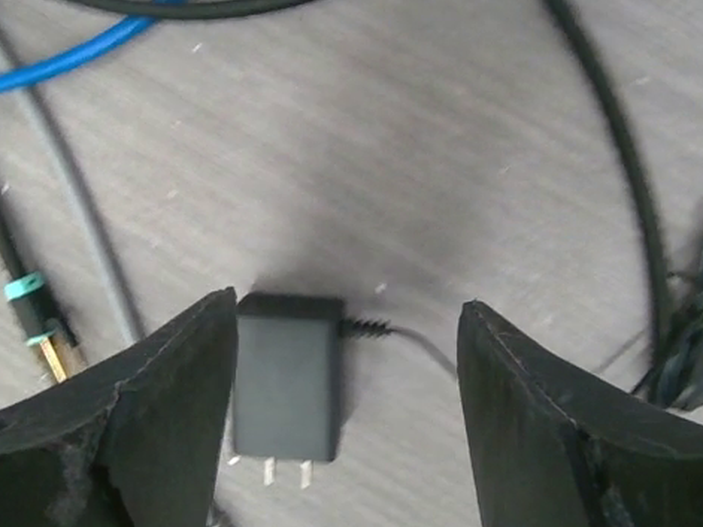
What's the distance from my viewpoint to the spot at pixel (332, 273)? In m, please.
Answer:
0.220 m.
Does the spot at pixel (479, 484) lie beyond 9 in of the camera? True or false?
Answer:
False.
